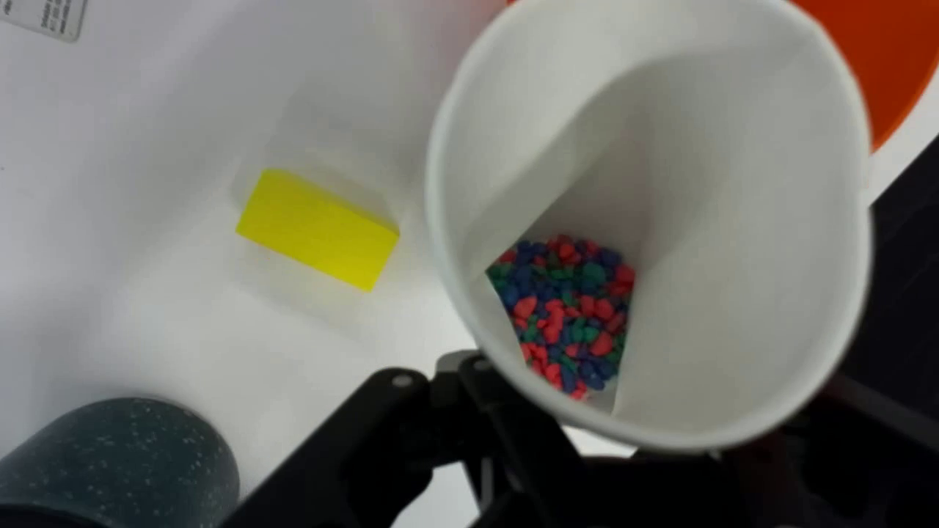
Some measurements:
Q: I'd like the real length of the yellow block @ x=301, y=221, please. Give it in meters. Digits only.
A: 0.058
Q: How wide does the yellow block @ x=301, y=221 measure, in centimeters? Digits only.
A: 3.0
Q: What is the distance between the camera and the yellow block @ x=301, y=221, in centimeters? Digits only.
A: 21.5
